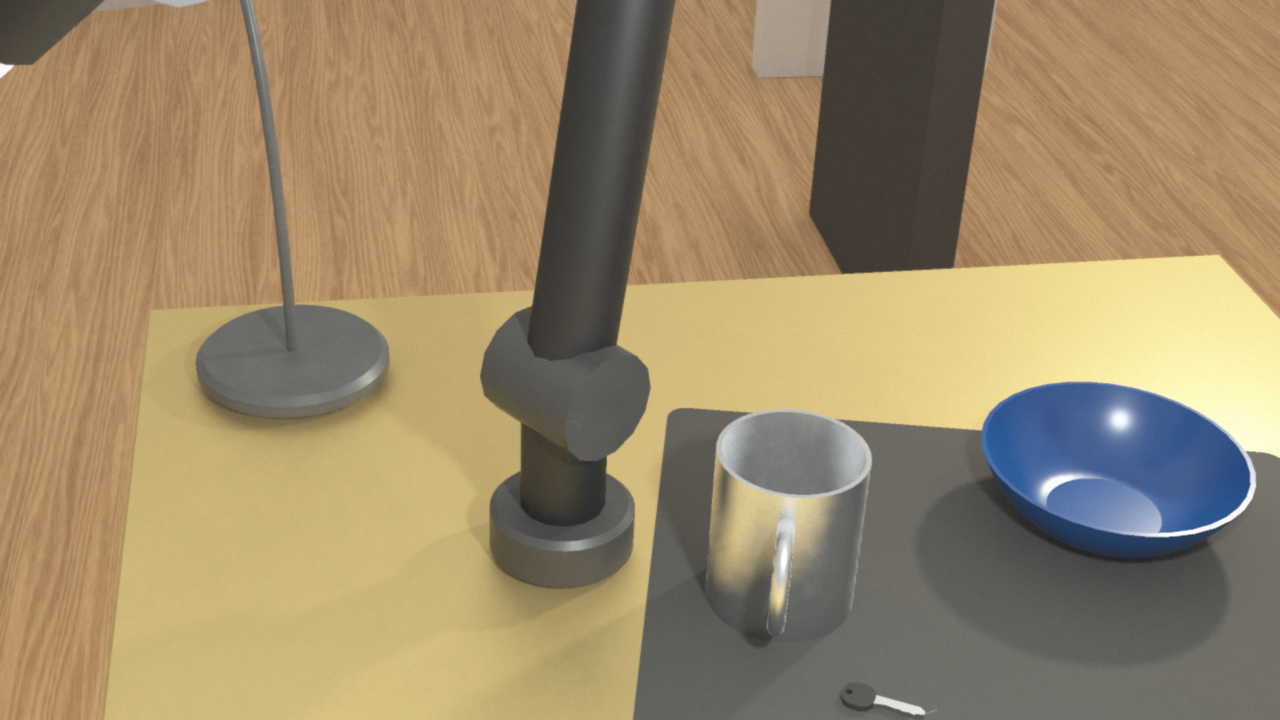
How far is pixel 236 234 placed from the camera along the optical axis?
2891 millimetres

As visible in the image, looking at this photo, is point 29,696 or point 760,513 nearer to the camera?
point 760,513

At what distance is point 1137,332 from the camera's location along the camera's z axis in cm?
132.9

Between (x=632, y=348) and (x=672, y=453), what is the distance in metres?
0.136

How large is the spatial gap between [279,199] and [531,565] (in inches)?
12.47

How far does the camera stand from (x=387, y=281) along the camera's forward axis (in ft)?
9.117

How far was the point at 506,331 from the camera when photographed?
1.006m

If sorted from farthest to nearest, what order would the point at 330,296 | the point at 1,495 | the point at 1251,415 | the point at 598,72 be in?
the point at 330,296 → the point at 1,495 → the point at 1251,415 → the point at 598,72

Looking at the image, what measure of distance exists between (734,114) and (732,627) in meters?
2.455

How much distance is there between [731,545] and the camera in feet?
3.255

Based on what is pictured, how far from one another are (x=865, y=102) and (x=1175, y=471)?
5.266 feet

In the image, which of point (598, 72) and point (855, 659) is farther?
point (855, 659)

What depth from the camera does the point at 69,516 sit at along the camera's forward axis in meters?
2.232

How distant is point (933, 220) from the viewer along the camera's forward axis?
8.183 ft

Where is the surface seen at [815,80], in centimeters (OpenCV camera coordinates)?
(35.5, -56.6, 354.9)

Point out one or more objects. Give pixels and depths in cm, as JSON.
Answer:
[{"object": "mug", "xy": [783, 538], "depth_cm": 94.8}]

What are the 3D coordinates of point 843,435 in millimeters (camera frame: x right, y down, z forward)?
(118, 44, 1019)

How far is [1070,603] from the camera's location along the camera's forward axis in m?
1.050
